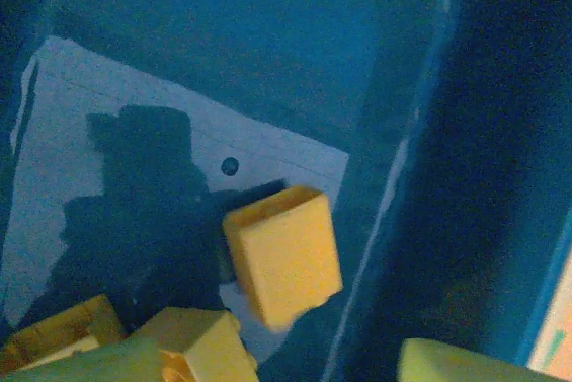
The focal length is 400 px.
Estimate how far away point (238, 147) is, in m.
0.14
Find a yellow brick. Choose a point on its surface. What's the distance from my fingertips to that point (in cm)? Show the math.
Where the fingertips would meet: pixel (280, 358), depth ≈ 9.3 cm
Yellow brick: pixel (280, 236), depth ≈ 12.3 cm
Forward = object depth − fingertip depth = 12.3 − 9.3 = 3.0 cm
Right of the fingertips ≈ 0.0 cm
Down from the fingertips ≈ -2.7 cm
Total distance = √(forward² + right² + down²) = √(3.0² + 0.0² + (-2.7)²) = 4.0 cm
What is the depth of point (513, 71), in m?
0.13
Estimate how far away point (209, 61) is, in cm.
12.9
